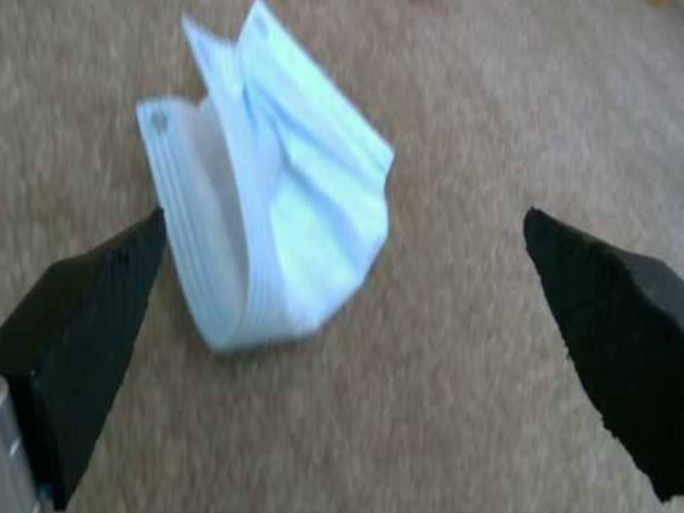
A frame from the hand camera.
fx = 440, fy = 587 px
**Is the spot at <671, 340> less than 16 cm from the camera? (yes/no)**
yes

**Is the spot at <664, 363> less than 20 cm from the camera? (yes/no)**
yes

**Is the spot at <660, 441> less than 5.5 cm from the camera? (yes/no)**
no

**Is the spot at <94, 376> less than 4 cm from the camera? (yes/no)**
no

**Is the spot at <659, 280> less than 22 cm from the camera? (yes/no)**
yes

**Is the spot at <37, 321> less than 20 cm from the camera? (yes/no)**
yes

